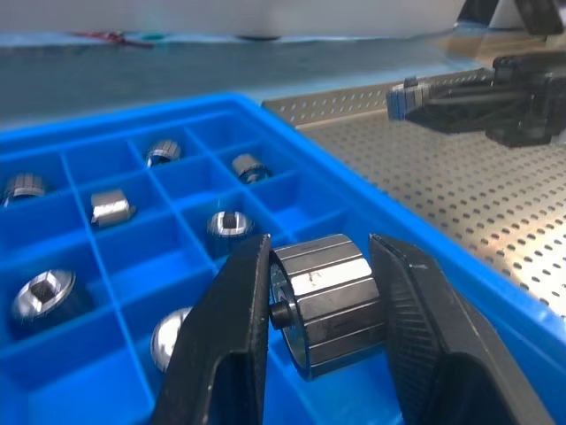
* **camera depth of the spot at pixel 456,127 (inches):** 8.6
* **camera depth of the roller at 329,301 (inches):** 3.2
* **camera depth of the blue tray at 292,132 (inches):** 10.9
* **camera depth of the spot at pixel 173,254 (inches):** 9.1
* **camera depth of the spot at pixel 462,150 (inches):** 15.7
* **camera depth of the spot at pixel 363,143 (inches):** 15.5
